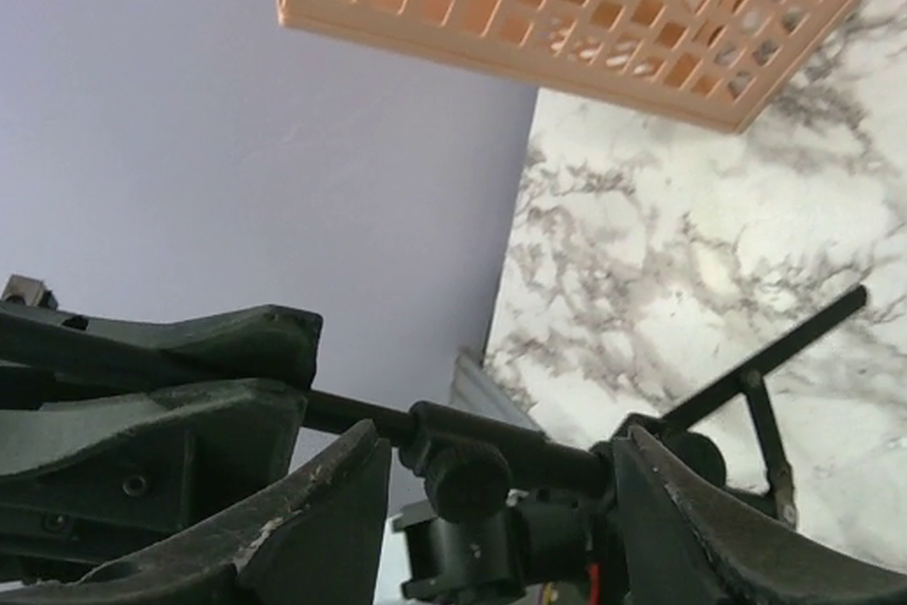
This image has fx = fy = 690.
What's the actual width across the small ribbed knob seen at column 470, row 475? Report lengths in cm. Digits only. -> 2.1
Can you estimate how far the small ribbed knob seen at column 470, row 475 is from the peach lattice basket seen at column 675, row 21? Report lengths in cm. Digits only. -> 27.7
